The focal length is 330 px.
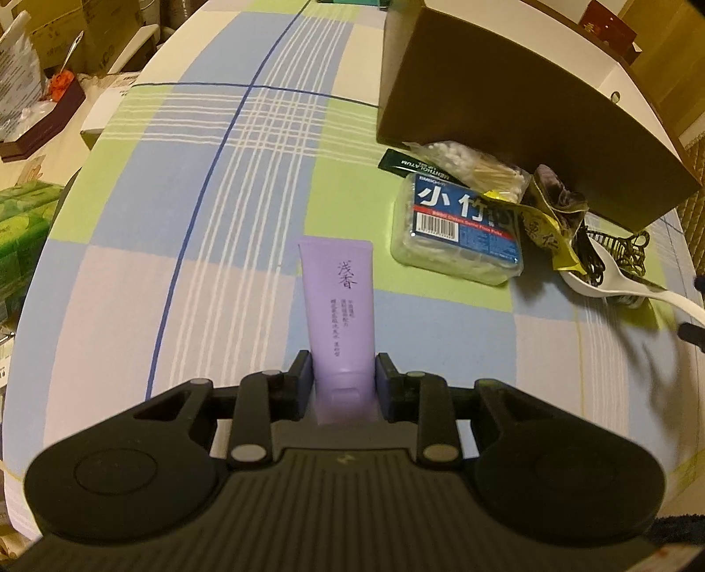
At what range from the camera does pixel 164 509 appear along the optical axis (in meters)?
0.040

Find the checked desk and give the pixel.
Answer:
[185, 246]

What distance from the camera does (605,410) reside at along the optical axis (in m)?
0.188

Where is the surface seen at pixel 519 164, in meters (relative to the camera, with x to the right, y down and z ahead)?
(0.146, -0.097, 0.237)

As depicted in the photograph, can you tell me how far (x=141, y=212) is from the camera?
186 mm

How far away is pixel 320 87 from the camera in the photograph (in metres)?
0.257

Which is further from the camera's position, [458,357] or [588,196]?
[588,196]

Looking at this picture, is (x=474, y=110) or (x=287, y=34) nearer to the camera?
(x=474, y=110)

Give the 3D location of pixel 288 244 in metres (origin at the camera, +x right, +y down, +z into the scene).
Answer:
(-0.035, -0.021, 0.196)

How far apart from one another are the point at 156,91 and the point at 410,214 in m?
0.256

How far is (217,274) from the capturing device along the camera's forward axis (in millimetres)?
181

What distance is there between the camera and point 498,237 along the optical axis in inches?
7.48

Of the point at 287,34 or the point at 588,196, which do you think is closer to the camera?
the point at 588,196

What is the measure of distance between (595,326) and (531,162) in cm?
14.8

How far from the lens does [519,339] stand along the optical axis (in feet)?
0.652

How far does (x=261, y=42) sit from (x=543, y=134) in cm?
28.8

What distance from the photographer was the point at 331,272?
0.464ft

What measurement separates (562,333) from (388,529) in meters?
0.228
